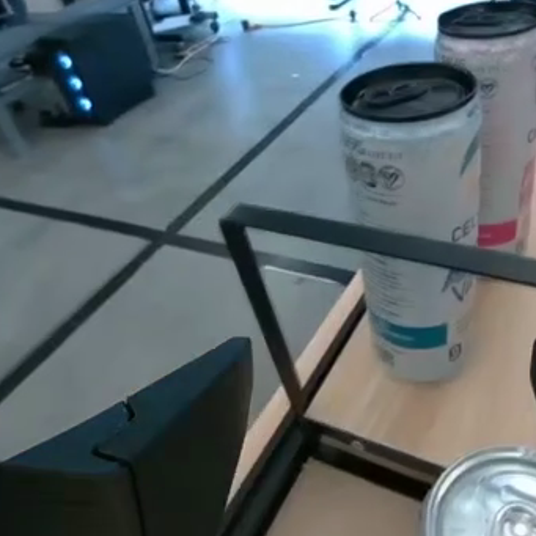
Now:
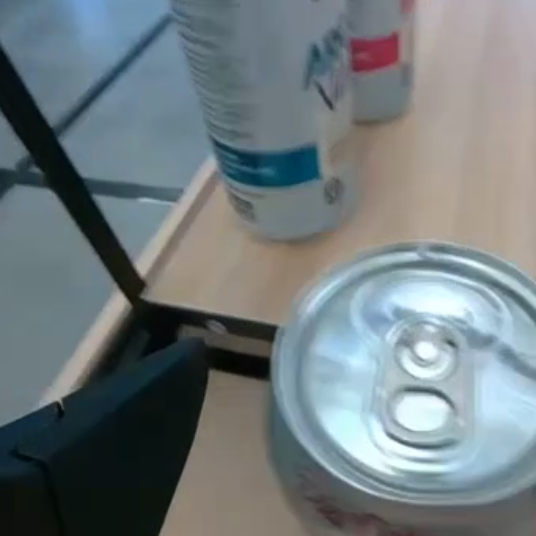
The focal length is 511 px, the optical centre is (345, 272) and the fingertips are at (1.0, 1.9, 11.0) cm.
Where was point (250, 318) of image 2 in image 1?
[384, 443]
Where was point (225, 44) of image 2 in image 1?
[389, 259]
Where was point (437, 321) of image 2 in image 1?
[530, 509]
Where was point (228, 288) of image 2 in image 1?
[369, 414]
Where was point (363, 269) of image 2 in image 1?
[482, 459]
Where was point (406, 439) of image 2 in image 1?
out of view
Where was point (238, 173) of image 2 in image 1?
[386, 334]
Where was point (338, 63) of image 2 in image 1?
[469, 272]
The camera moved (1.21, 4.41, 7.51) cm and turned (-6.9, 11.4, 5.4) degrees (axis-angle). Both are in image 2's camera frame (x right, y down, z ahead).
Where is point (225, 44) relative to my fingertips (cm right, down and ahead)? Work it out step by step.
Same point in image 1: (389, 259)
Lens distortion: small
Without the rotation = (389, 259) rotated by (6.9, -11.4, -5.4) degrees = (283, 197)
Shift in y = 197 - 44 = 153 px
Pixels from centre = 197 - 272 = -75 px
Depth = (focal length × move down - pixels from centre × move ahead) / shift = (511 × 4.41 - (-75) × 7.51) / 153 = (2253.51 - (-563.25)) / 153 = 2816.76 / 153 = 18.4 cm
Right of the camera = (x - centre x) × depth / focal length = (225 - 345) × 18.4 / 511 = -4.3 cm
Down from the camera = (y - centre y) × depth / focal length = (44 - 272) × 18.4 / 511 = -8.2 cm
From the fingertips = (right, down, depth) - fingertips = (-4.3, -8.2, 18.4) - (1.0, 1.9, 11.0) = (-5.3, -10.1, 7.4) cm
Between the fingers? no
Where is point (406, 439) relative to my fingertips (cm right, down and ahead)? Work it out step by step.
Same point in image 1: out of view, so can't triangulate
Depth by eye ≈ 9.2 cm
Right of the camera = (x - centre x) × depth / focal length = (406 - 345) × 9.2 / 511 = 1.1 cm
Down from the camera = (y - centre y) × depth / focal length = (439 - 272) × 9.2 / 511 = 3.0 cm
From the fingertips = (right, down, depth) - fingertips = (1.1, 3.0, 9.2) - (1.0, 1.9, 11.0) = (0.1, 1.1, -1.8) cm
Between the fingers? yes
